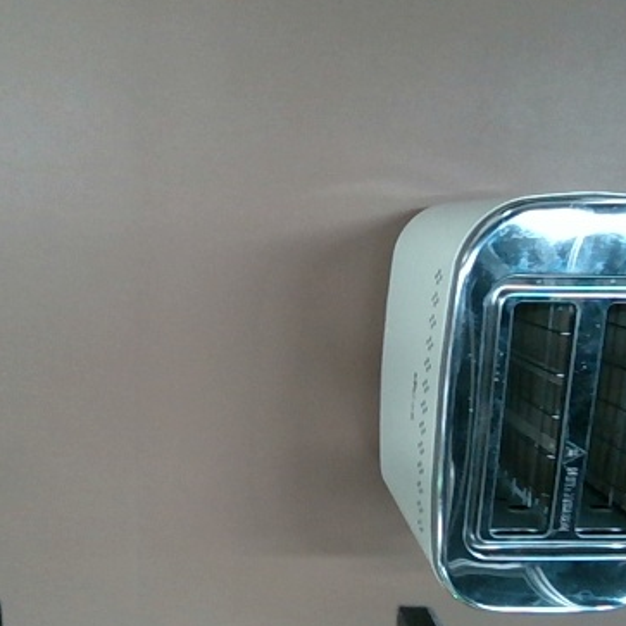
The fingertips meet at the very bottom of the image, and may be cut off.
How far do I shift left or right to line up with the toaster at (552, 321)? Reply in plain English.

18.6 centimetres to the right to line up with the toaster.

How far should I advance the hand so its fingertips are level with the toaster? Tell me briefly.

Approx. 22.3 centimetres.

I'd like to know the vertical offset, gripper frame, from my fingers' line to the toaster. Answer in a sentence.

I'd say 6.6 centimetres up.

